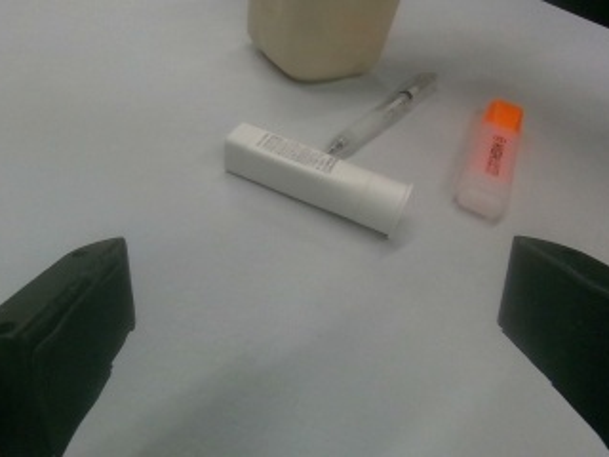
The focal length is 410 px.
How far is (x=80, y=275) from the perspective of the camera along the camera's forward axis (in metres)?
0.071

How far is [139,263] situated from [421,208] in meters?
0.140

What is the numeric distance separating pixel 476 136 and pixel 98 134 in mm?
227

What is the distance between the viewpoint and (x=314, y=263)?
0.177 metres

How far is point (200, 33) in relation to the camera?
307 millimetres

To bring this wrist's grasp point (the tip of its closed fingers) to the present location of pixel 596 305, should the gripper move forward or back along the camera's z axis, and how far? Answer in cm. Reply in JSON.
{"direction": "back", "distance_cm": 4.3}

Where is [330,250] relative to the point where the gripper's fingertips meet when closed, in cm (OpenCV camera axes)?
(0.9, 0.2, 7.1)

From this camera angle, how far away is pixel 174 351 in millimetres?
139

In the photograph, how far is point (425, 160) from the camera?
24.6 cm

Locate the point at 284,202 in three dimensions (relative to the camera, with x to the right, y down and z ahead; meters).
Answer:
(-0.010, -0.012, 0.199)

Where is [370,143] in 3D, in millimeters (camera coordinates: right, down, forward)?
(38, -50, 248)

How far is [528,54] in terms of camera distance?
0.401 meters

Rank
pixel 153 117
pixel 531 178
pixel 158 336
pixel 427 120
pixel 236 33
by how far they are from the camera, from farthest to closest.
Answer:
pixel 236 33, pixel 427 120, pixel 531 178, pixel 153 117, pixel 158 336

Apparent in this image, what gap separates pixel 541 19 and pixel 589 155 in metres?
0.278

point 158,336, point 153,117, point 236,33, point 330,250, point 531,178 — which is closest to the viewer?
point 158,336

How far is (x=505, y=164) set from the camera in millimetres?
233

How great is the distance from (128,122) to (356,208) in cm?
13.2

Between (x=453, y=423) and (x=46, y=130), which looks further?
(x=46, y=130)

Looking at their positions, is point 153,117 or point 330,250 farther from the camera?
point 153,117

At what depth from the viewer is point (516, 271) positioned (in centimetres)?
9.0

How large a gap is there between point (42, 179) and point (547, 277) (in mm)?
194

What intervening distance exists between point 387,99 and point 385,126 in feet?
0.099

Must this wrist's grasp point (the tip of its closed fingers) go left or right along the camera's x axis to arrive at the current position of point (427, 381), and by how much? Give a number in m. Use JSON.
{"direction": "right", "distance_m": 0.042}

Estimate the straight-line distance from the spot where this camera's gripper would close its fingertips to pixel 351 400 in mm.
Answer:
59

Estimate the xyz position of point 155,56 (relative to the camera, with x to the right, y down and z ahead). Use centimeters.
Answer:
(-10.1, -11.6, 27.2)

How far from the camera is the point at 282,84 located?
277 mm

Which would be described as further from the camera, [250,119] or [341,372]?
[250,119]
